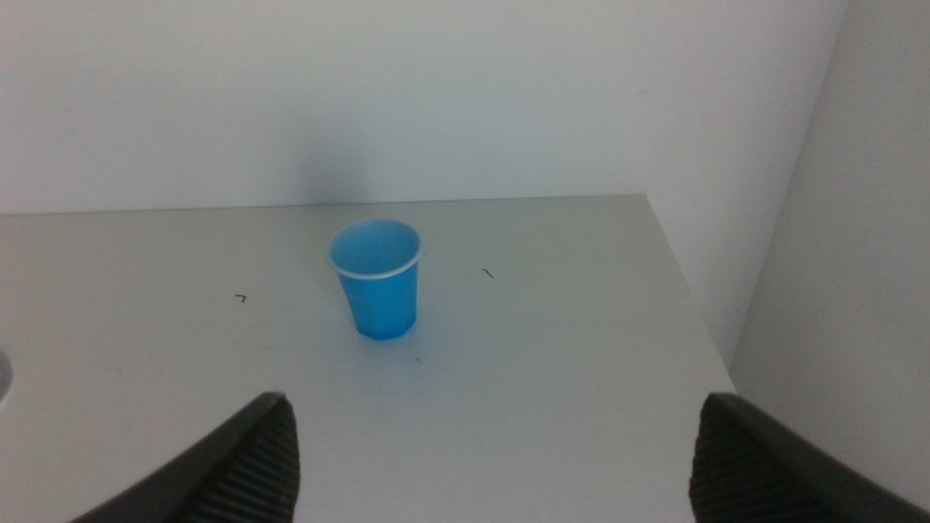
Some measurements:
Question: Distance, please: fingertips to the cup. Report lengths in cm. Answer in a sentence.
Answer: From the fingertips, the distance to the cup comes to 35.5 centimeters.

